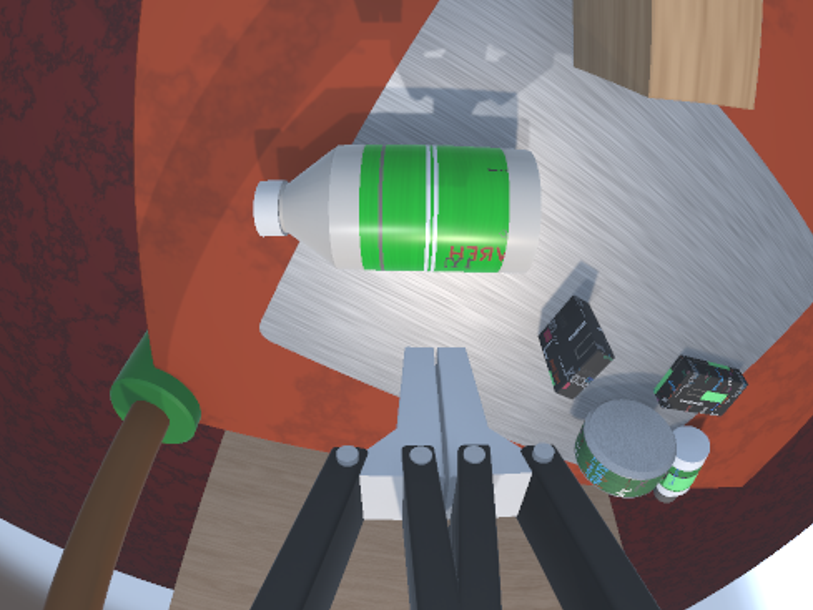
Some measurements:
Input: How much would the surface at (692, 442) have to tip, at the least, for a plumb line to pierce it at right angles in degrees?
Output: About 90°.
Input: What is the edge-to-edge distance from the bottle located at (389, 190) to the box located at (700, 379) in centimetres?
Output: About 19.5 centimeters.
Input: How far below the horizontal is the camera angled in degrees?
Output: About 54°.
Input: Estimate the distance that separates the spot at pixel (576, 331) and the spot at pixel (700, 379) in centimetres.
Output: About 14.8 centimeters.
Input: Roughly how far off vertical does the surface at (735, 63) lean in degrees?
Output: About 90°.
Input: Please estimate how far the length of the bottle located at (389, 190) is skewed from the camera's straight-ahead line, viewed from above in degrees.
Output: About 89°.
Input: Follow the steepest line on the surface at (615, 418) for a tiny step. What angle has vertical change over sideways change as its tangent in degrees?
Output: About 90°.
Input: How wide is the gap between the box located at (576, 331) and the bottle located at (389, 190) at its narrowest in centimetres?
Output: About 6.7 centimeters.
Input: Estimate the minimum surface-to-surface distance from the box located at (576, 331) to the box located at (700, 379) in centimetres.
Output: About 11.2 centimeters.
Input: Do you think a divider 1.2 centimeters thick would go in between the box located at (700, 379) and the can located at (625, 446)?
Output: No.
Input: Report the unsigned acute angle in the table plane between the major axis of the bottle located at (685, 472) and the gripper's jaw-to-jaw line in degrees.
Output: About 80°.
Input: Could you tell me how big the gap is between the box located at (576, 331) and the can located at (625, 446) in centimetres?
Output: About 7.0 centimeters.
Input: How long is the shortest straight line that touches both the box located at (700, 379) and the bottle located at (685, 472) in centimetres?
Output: About 3.3 centimeters.
